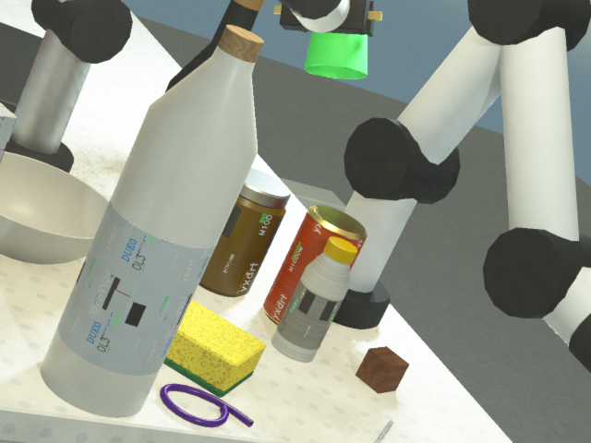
Q1. What's the range from the camera to the jar located at (247,235)?
A1. 125 cm.

Q2. What's the camera's distance to the block located at (382,369)?
A2. 122 cm.

Q3. What's the distance to the spot at pixel (466,358) from the camera position?
A3. 370 cm.

Q4. Is the spot at pixel (259,93) nearer to the camera than the bottle located at (315,302), or the other way round?
A4. The bottle located at (315,302).

Q5. Need depth of the spot at pixel (573,290) from the camera.
A5. 116 cm.

